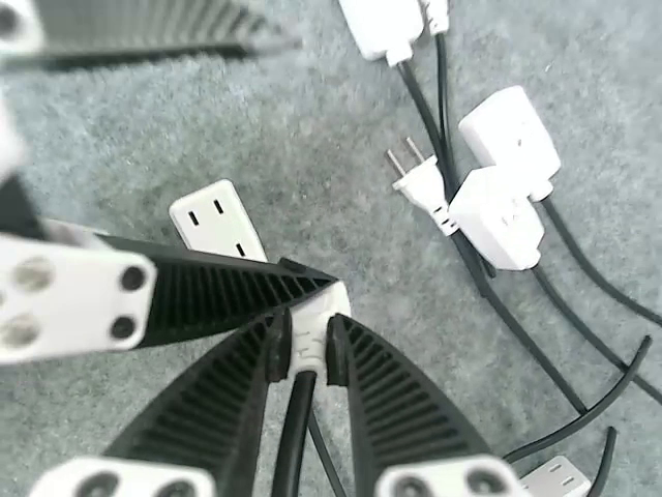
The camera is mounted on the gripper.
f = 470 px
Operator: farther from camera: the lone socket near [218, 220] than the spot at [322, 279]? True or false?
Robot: True.
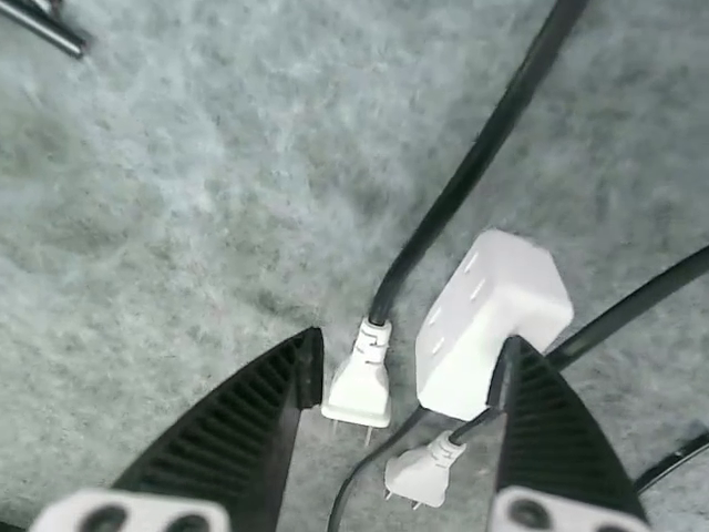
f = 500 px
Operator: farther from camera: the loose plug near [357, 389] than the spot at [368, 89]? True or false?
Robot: True.
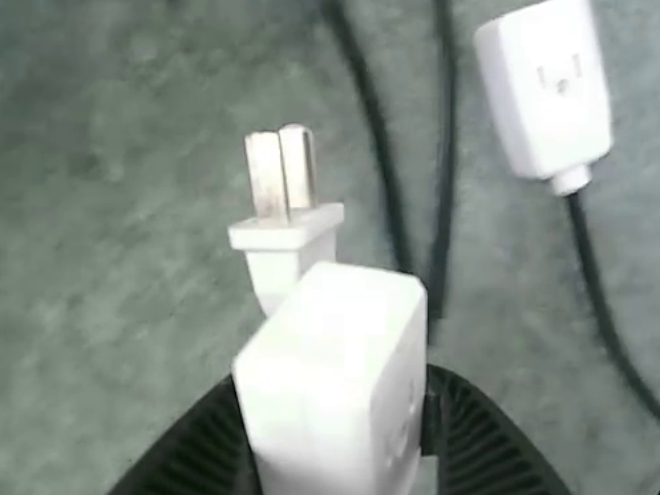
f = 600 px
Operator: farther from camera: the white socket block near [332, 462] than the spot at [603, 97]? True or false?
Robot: False.
